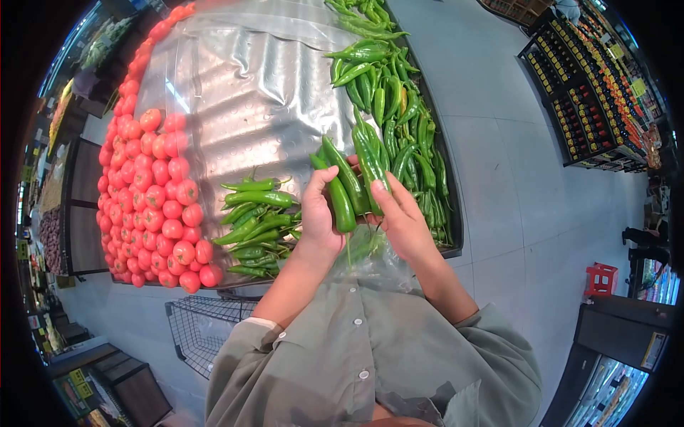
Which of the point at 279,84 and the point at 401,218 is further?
the point at 279,84

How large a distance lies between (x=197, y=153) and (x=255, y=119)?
0.201 metres

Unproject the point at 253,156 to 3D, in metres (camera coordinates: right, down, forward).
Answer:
(-0.244, -0.167, 0.499)

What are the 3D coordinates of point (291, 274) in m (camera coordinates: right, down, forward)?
(-0.086, 0.078, 0.312)

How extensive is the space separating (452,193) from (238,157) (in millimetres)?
606

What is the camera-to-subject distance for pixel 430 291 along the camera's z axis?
33.0cm

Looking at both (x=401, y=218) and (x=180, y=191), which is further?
(x=180, y=191)

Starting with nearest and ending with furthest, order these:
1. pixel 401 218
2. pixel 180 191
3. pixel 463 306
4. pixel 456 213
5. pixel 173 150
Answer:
pixel 401 218
pixel 463 306
pixel 173 150
pixel 180 191
pixel 456 213

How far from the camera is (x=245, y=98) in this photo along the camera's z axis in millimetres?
433

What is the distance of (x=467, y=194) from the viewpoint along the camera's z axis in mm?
1553

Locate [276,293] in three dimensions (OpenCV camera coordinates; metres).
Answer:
(-0.116, 0.112, 0.321)

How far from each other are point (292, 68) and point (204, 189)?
1.374ft

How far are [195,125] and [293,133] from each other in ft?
0.954

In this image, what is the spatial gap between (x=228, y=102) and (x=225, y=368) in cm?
57.3

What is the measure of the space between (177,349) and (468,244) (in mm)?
2099

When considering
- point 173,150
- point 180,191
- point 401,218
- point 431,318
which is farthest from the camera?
point 180,191

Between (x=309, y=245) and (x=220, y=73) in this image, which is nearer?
(x=309, y=245)

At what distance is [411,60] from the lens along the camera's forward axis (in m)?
0.609

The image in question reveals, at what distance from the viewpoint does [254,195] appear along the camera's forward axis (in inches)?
19.28

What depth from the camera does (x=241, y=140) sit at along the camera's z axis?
0.477m

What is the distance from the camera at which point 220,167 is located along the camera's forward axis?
0.502 m

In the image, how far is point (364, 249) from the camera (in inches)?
19.07

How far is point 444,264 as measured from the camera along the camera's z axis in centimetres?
29.8
